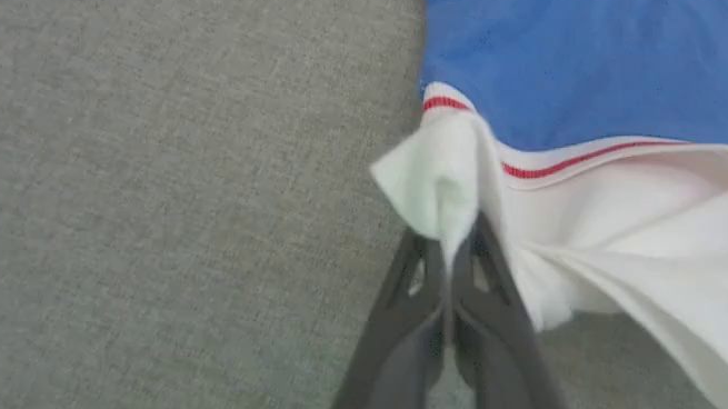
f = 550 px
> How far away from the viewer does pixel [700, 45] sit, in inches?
around 7.7 in
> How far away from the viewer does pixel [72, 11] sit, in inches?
around 7.2 in
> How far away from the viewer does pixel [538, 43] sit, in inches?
around 7.4 in
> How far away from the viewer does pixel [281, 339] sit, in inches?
around 5.9 in
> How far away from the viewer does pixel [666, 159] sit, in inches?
around 5.7 in
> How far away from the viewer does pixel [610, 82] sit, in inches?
around 7.3 in
